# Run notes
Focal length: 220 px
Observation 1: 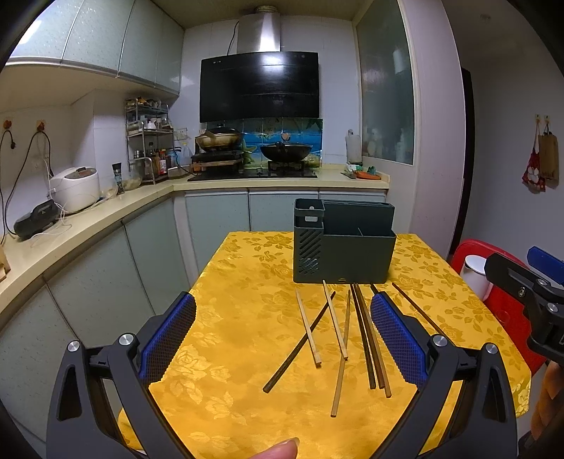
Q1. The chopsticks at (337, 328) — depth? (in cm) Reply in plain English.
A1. I'd say 32.7 centimetres.

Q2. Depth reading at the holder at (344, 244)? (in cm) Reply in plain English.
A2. About 41.1 centimetres from the camera.

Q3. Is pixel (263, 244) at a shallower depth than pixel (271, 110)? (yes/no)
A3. yes

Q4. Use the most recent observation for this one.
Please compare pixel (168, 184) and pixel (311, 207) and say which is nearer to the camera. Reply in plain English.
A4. Going with pixel (311, 207).

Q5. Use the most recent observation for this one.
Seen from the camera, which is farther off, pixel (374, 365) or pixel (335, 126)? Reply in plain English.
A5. Pixel (335, 126) is farther.

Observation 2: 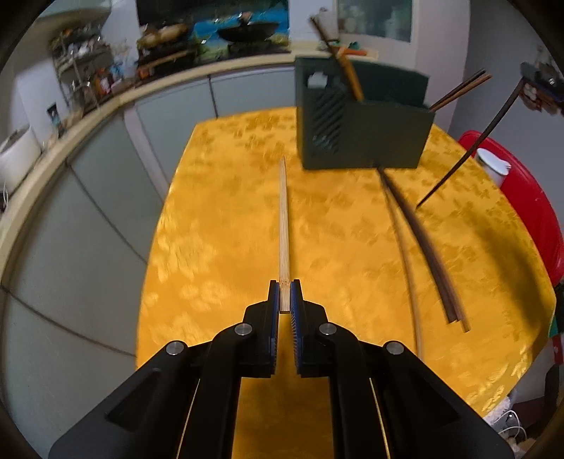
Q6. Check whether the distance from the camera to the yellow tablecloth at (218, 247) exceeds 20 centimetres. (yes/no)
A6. yes

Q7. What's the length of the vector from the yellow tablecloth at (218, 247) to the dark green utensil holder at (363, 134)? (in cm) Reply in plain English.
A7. Estimated: 24.3 centimetres.

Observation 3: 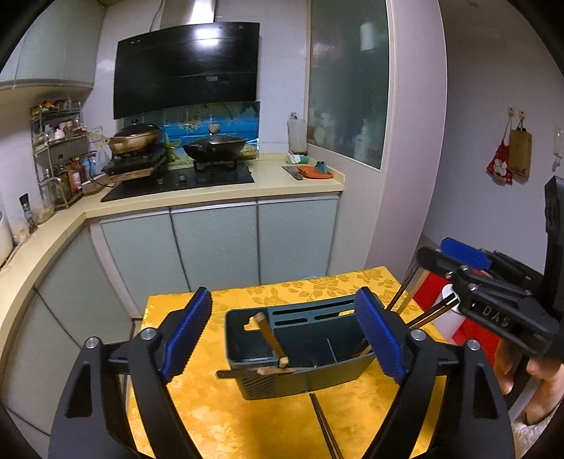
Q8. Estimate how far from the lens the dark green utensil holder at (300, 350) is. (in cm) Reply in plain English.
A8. The depth is 27.9 centimetres.

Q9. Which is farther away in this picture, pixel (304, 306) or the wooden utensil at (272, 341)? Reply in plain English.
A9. Pixel (304, 306) is more distant.

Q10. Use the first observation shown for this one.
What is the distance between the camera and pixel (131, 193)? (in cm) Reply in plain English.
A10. 97.2 centimetres, roughly.

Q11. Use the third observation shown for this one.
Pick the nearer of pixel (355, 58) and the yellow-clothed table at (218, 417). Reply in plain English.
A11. The yellow-clothed table at (218, 417).

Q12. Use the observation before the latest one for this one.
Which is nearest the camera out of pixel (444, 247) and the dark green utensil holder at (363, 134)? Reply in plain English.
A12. Closer: pixel (444, 247)

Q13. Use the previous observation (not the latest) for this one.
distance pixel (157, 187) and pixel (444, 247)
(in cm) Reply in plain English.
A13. My estimate is 128.6 centimetres.

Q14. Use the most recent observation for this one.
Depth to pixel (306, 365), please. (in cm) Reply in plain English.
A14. Maybe 30.6 centimetres.

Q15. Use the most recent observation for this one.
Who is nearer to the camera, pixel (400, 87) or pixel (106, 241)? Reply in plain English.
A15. Pretty sure it's pixel (400, 87).

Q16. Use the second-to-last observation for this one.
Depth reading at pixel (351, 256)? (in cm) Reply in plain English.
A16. Looks like 22.6 centimetres.

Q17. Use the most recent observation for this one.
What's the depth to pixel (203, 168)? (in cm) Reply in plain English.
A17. That's 106.1 centimetres.

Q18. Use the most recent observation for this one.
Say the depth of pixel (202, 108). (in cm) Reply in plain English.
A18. Roughly 108.8 centimetres from the viewpoint.

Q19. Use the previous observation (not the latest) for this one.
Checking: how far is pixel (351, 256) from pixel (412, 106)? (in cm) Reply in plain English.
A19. 27.2 centimetres or so.

